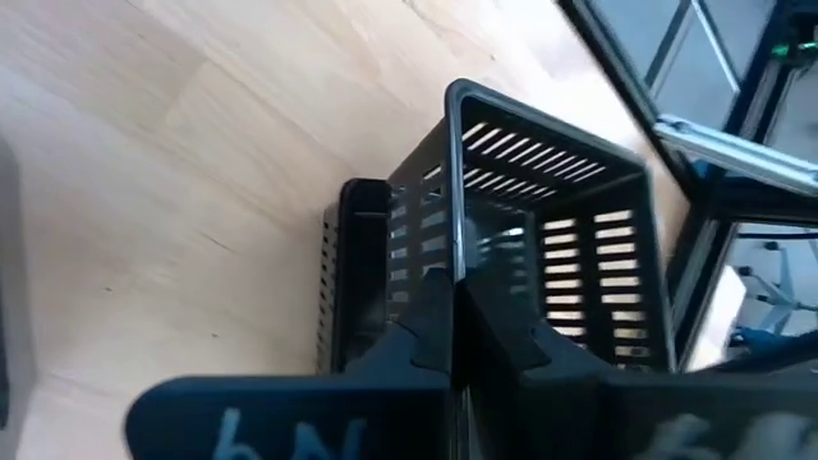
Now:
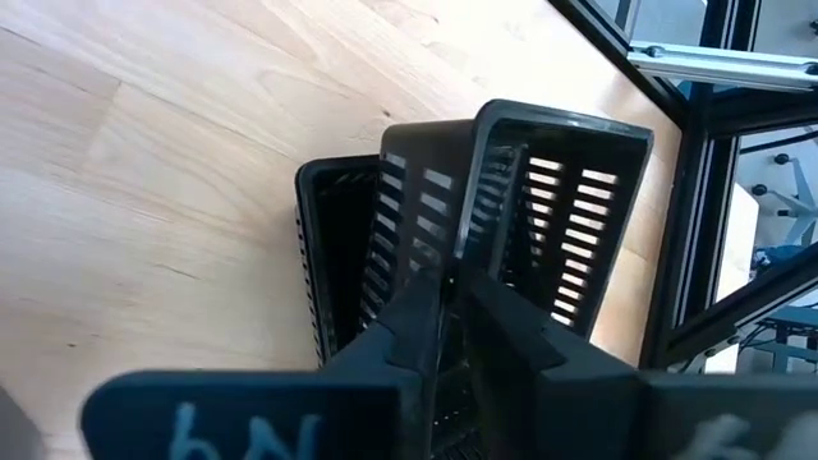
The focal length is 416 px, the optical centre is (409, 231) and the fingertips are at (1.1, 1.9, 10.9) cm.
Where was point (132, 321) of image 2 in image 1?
[168, 279]
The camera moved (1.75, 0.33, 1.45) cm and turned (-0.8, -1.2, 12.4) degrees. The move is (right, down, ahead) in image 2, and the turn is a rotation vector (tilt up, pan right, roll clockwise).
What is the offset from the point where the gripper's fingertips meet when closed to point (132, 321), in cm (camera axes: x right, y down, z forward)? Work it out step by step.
In image 1: (168, 279)
Lens distortion: small
Corrected for the turn = (168, 279) rotated by (0.8, 1.2, -12.4) degrees = (195, 322)
Parallax in x = 195 − 132 = 63 px
Pixels from centre = 195 − 409 = -214 px
Depth = (focal length × move right − pixels from centre × move ahead) / parallax = (416 × 1.75 − (-214) × 1.45) / 63 = (728 − (-310.3)) / 63 = 1038.3 / 63 = 16.5 cm
Right of the camera ≈ -11.2 cm
Down from the camera ≈ 3.6 cm
From the fingertips = (right, down, depth) − fingertips = (-11.2, 3.6, 16.5) − (1.1, 1.9, 10.9) = (-12.3, 1.7, 5.6) cm
Between the fingers? no
